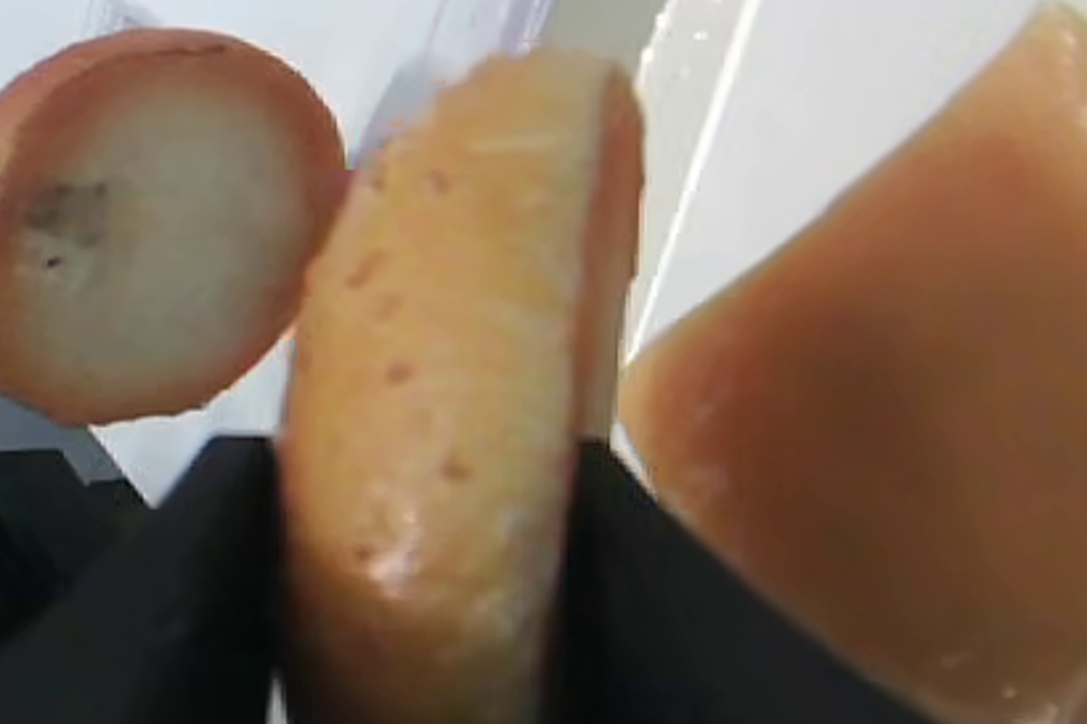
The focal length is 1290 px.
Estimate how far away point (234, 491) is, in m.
0.104
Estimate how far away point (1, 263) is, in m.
0.257
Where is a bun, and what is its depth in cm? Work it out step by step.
Pixel: (141, 202)
Edges: (50, 417), (207, 34)
Apparent size = sqrt((207 - 50)^2 + (417 - 34)^2) = 414 px
Physical size ≈ 8.9 cm
Depth = focal length * physical size / apparent size = 1290 * 8.9 / 414 = 27.7 cm
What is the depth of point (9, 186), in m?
0.251
